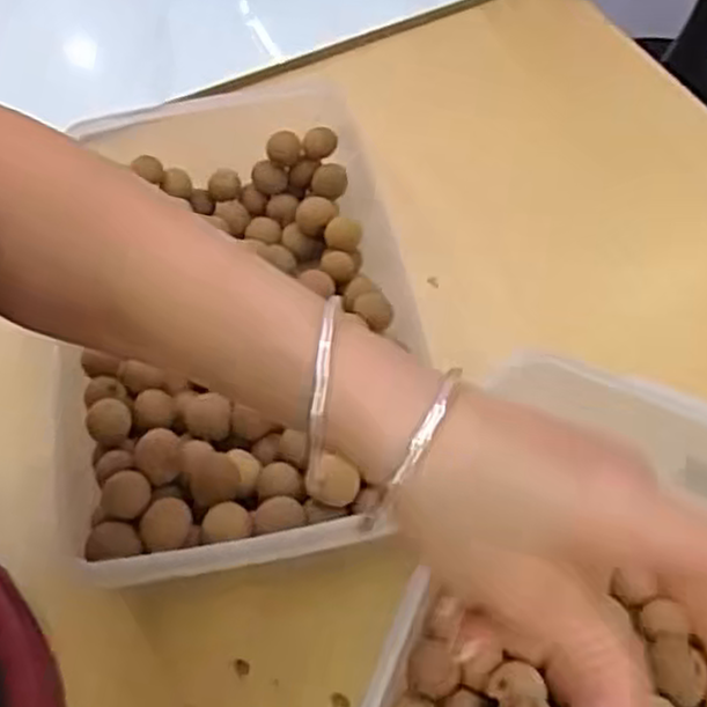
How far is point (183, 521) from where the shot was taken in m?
0.421

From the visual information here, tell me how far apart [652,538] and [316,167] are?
0.365 m

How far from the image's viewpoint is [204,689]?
1.497ft

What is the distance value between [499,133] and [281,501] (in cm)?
31.8

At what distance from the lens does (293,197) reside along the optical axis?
562mm

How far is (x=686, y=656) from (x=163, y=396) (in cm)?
27.9

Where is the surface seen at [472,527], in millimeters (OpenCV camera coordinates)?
(32, 46, 259)

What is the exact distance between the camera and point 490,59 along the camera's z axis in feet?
2.043

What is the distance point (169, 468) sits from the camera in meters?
0.428

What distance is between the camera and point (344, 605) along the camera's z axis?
469mm

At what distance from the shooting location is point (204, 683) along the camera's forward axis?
45.8 centimetres

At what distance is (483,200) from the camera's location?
0.598m

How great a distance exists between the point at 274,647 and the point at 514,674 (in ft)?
0.389

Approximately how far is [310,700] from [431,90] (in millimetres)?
409

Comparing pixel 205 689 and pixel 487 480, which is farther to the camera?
pixel 205 689

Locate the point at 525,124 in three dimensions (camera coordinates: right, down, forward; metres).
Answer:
(0.121, -0.166, 0.597)

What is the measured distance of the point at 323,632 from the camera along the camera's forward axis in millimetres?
465

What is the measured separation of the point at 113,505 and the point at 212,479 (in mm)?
48

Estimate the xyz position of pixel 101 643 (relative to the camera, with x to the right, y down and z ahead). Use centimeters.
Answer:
(-13.3, 14.5, 46.4)
